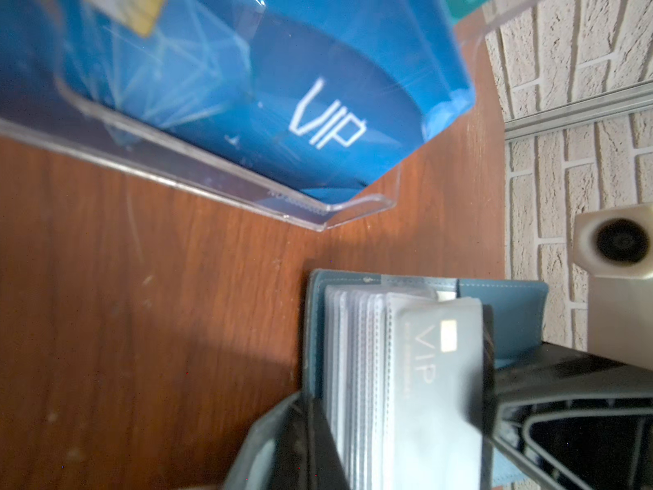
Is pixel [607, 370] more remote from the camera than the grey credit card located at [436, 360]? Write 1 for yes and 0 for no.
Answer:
1
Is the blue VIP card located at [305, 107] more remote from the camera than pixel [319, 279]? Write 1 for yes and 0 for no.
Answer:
0
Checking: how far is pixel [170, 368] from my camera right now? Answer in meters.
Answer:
approx. 0.064 meters
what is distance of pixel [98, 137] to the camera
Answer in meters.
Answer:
approx. 0.050 meters
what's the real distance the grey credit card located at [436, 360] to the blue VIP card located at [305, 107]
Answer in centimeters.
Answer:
approx. 9.1 centimeters
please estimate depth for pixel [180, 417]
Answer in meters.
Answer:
approx. 0.065 meters
